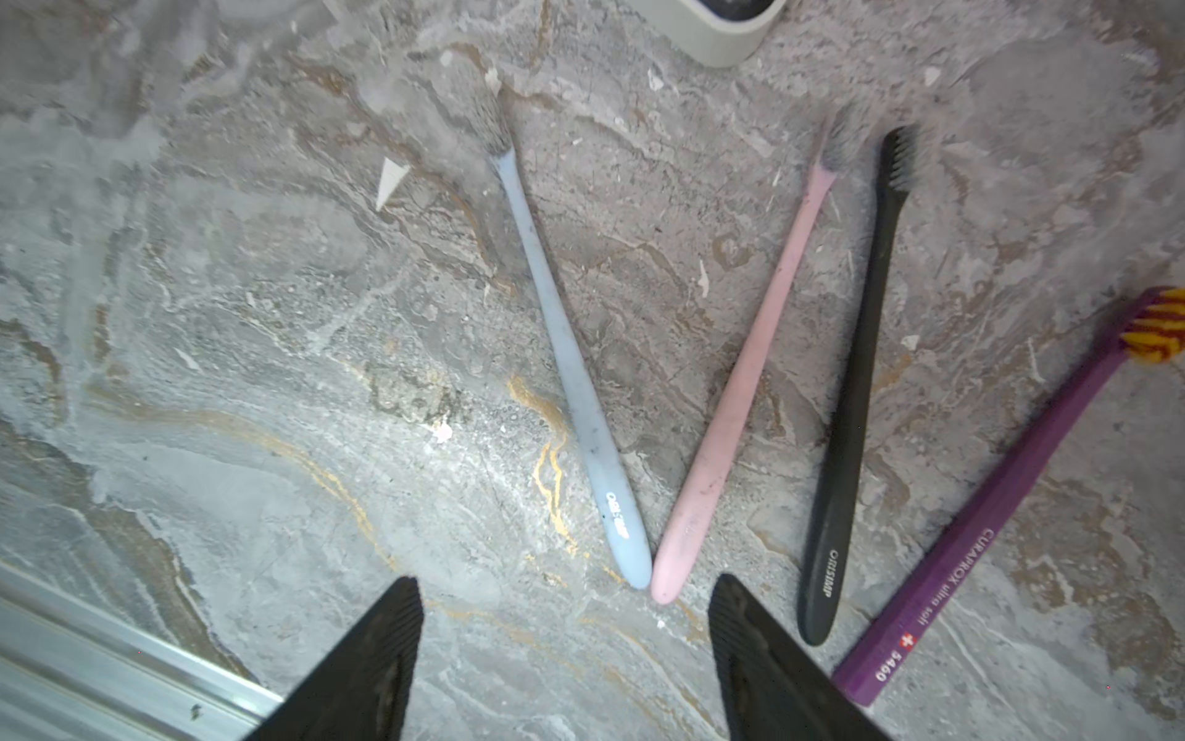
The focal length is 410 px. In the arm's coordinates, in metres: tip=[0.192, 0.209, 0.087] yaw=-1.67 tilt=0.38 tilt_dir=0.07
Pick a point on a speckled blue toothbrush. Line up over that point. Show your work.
Speckled blue toothbrush: at (563, 333)
Spot straight below the gripper: (584, 477)
Gap right in the image ≈ -0.009 m
Gap up in the image ≈ 0.055 m
Image right, in the arm's axes = (cos(yaw), sin(yaw)) = (cos(-1.67), sin(-1.67)) = (-0.099, -0.995)
Image up, in the arm's axes = (-sin(yaw), cos(yaw)) = (0.995, -0.099)
Move = gap right × image right + gap up × image up = -0.009 × (-0.099, -0.995) + 0.055 × (0.995, -0.099) = (0.056, 0.004) m
Target = tip + move = (0.192, 0.209) + (0.056, 0.004) = (0.248, 0.213) m
Distance to move = √(0.056² + 0.004²) = 0.056 m
Lined up before moving (within 0.02 m)? 0.056 ≥ 0.02, so no
